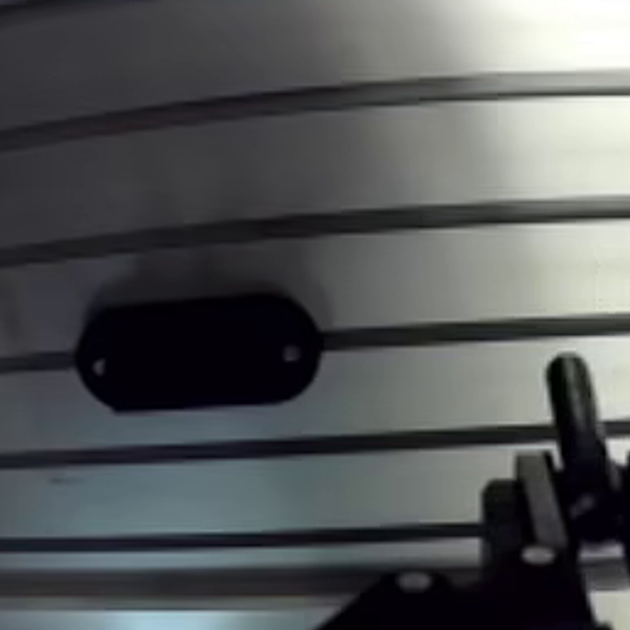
If the camera panned right, would the black oval holder at (x=197, y=351)'s distance from the centre of the view grow?
Answer:
yes
Viewed in portrait after a clockwise quarter-turn, does the black oval holder at (x=197, y=351) lie toward the bottom or top?
Answer:
top
